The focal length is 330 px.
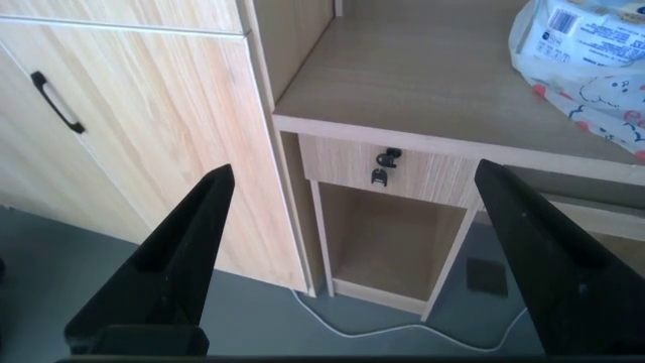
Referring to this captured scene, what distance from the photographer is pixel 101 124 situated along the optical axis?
60.1cm

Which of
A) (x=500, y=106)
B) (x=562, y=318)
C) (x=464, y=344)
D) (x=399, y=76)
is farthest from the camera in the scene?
(x=464, y=344)

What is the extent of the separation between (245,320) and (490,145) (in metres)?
0.831

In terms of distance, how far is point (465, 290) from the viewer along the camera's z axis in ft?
3.248

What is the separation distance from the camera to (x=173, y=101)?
1.649ft

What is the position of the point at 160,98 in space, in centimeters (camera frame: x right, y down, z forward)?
(-25.0, -14.3, 50.7)

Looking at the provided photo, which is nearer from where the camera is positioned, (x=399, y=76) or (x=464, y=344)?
(x=399, y=76)

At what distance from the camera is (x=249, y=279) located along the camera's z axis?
1.044 meters

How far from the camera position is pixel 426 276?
89.5cm

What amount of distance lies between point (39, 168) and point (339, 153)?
0.798 metres

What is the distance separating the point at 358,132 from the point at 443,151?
0.374 ft

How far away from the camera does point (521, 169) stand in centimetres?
46.0

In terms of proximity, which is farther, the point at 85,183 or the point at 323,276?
the point at 323,276

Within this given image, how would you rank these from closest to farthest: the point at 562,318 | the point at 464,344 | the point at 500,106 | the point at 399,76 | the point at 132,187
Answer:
the point at 562,318
the point at 500,106
the point at 399,76
the point at 132,187
the point at 464,344

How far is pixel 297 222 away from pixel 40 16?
1.674 feet

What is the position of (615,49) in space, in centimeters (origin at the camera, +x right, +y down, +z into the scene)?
(34.0, -16.6, 38.7)

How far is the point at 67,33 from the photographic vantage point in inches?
18.13

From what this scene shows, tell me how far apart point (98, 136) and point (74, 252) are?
2.411ft

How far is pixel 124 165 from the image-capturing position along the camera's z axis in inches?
27.17

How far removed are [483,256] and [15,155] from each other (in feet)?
4.281

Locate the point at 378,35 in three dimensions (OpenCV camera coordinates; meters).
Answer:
(0.098, -0.279, 0.592)

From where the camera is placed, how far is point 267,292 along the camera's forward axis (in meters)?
1.015

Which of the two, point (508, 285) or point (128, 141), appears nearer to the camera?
point (128, 141)
